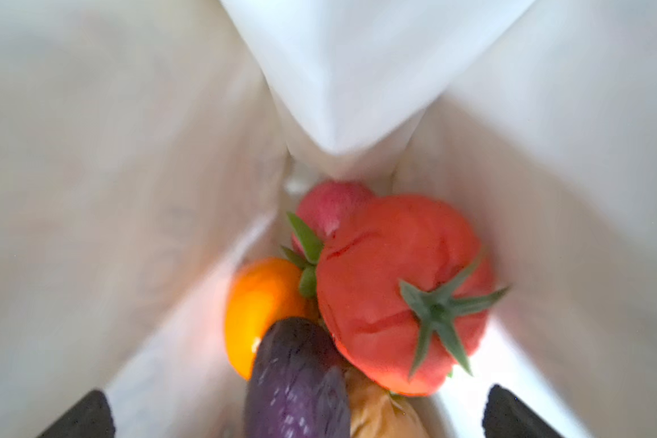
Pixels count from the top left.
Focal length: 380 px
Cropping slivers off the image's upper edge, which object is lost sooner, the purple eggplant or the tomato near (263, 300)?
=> the tomato
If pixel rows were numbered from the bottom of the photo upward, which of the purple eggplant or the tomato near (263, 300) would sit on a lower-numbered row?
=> the purple eggplant
